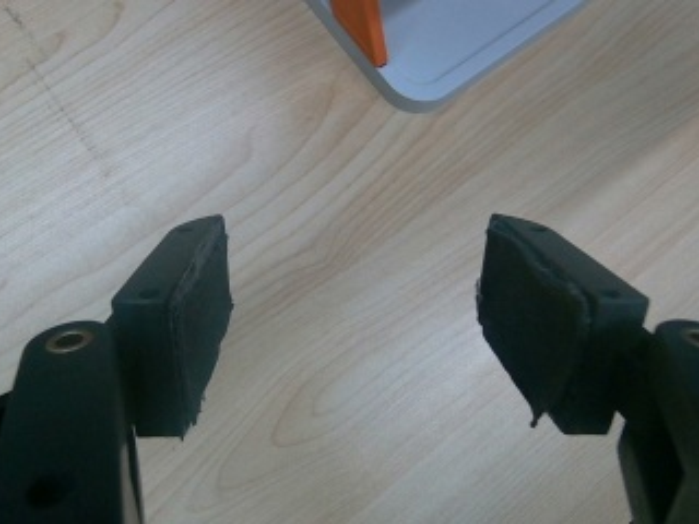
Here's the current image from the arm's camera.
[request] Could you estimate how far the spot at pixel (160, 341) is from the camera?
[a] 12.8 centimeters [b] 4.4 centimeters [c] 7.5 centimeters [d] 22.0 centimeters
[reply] [c]
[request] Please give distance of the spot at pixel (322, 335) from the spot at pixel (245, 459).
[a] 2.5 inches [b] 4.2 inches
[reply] [a]
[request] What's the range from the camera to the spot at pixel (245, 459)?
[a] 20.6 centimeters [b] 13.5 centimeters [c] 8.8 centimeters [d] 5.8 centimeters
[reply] [a]
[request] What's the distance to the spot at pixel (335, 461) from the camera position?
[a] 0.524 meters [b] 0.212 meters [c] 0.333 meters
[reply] [b]
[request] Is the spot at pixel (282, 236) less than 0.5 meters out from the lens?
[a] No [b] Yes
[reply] [b]
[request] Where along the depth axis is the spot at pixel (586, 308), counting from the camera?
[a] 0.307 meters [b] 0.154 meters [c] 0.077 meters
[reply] [c]
